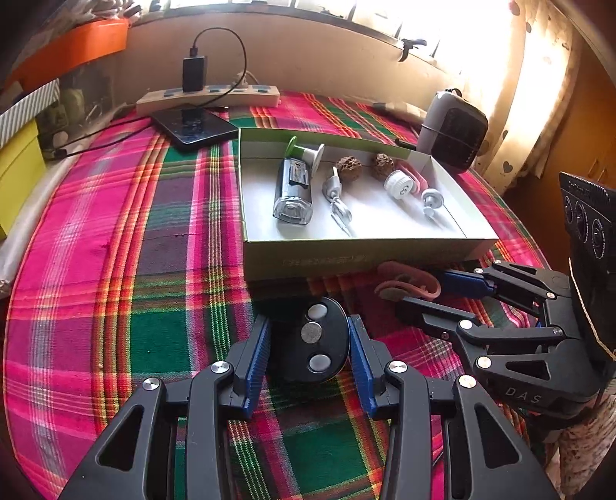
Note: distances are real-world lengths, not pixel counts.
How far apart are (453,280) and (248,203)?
168 mm

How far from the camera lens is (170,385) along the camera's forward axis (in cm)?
6.7

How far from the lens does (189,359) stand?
0.106 metres

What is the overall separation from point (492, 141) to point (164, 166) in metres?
0.666

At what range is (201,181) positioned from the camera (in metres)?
0.188

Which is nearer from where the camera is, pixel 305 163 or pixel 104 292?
pixel 104 292

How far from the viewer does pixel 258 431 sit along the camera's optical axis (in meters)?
0.093

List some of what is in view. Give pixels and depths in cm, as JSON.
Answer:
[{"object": "pink clip", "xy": [408, 281], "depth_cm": 15.9}, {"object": "shallow green box", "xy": [347, 258], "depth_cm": 14.4}, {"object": "black oval disc", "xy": [314, 340], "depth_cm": 11.1}]

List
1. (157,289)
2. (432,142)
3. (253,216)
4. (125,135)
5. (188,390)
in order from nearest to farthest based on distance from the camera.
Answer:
(188,390) → (157,289) → (253,216) → (125,135) → (432,142)

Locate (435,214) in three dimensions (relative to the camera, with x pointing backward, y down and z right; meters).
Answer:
(-0.237, -0.053, 0.144)

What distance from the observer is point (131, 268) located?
12.6cm

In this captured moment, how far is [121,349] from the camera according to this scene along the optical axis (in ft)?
0.316

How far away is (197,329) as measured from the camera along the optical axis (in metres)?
0.117

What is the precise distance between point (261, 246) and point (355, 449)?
12.0 cm

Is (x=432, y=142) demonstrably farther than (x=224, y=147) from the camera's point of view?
Yes

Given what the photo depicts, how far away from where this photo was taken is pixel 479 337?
91mm

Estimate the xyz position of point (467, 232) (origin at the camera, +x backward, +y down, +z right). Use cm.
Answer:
(-22.5, -3.3, 18.3)

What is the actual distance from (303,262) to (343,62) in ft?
1.872
